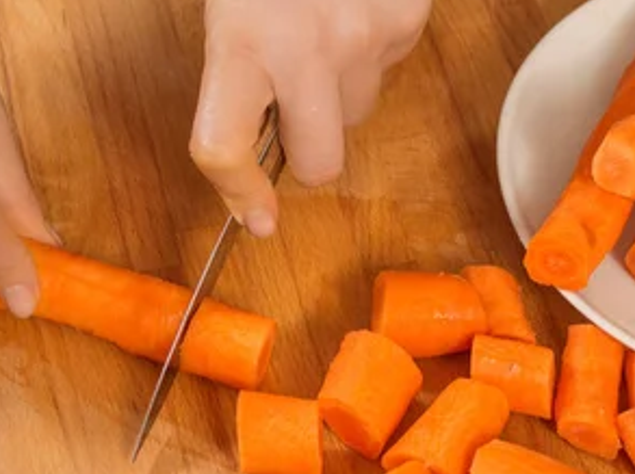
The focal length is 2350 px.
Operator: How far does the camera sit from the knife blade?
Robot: Estimated at 35.8 inches.
